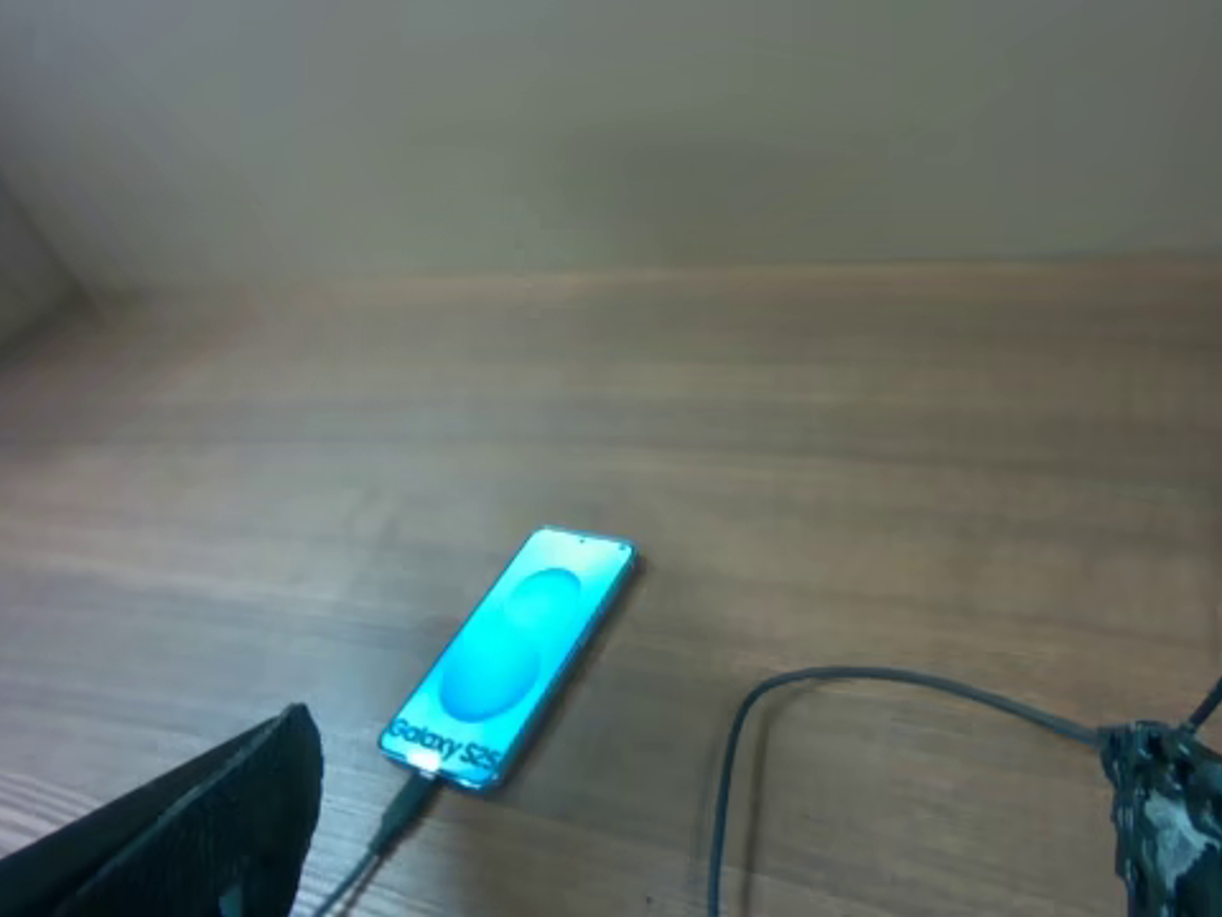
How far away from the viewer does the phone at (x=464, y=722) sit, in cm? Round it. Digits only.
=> 38
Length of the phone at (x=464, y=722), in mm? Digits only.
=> 144
